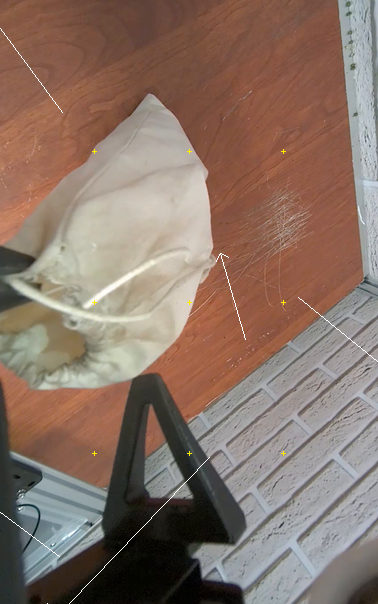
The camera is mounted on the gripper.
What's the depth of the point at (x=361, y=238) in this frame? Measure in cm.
62.2
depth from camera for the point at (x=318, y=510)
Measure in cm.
50.1
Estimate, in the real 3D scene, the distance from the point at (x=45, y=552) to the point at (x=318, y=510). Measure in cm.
48.9
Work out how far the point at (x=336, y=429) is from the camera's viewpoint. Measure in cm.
56.1
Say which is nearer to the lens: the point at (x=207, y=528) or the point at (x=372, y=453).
point at (x=207, y=528)
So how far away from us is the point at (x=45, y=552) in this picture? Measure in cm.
60.0
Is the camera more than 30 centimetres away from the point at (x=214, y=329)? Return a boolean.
true
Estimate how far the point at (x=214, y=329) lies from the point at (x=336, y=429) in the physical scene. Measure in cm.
29.1
